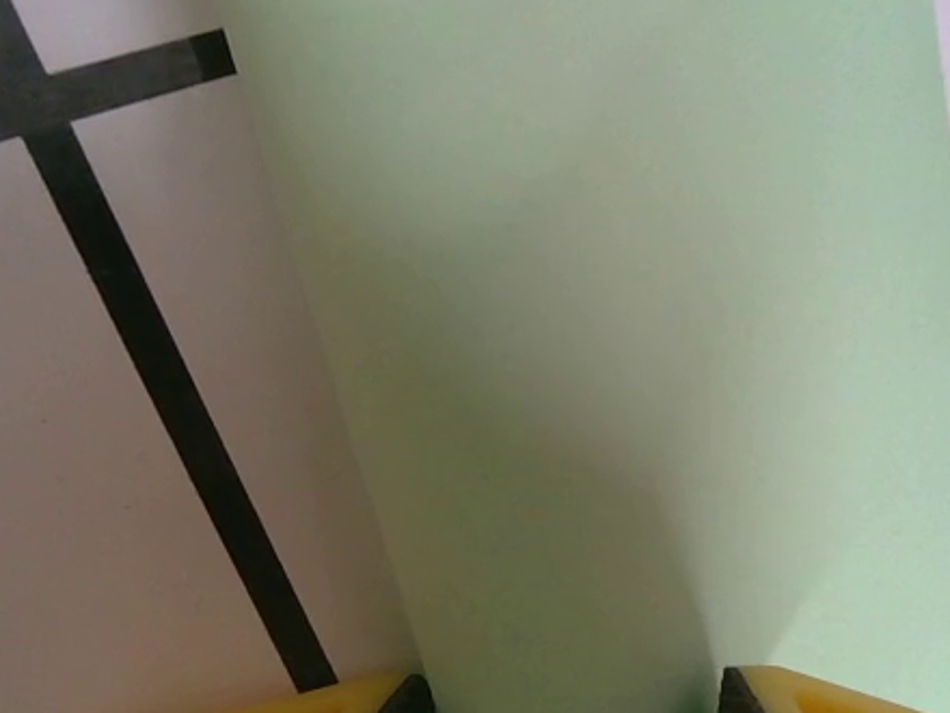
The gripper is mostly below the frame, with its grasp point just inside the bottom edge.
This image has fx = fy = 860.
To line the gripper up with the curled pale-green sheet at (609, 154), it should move 0 centimetres right and 5 centimetres up.
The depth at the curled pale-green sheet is 9 centimetres.
